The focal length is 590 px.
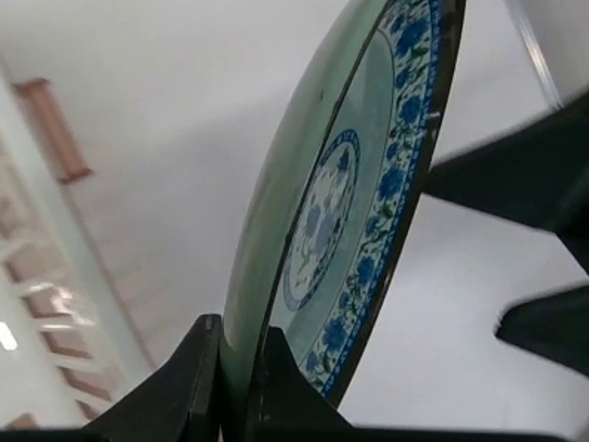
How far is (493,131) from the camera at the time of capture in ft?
1.935

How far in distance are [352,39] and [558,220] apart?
0.196 metres

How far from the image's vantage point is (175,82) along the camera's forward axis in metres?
0.433

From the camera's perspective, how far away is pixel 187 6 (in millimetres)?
447

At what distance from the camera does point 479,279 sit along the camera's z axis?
21.81 inches

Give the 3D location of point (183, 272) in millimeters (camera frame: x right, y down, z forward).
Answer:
(-80, 37, 415)

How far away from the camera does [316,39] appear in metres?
0.501

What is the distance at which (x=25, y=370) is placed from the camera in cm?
34.3

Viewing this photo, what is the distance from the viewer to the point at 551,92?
2.119 ft

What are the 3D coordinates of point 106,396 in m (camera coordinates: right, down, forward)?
(-0.090, 0.084, 0.268)

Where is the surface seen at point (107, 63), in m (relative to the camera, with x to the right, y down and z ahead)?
(-0.131, -0.110, 0.410)

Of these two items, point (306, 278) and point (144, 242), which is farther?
point (144, 242)

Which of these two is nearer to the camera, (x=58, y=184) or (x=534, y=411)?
(x=58, y=184)

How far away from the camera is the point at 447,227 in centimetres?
54.2

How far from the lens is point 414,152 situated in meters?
0.218

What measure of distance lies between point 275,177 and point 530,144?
0.596 feet

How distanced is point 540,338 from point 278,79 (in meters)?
0.346

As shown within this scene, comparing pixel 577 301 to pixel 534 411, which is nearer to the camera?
pixel 577 301

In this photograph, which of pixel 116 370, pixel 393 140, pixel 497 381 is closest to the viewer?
pixel 393 140

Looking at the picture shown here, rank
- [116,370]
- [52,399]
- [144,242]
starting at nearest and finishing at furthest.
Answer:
[116,370] → [52,399] → [144,242]

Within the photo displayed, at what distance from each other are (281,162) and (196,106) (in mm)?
354

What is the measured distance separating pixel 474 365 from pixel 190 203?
0.303 m
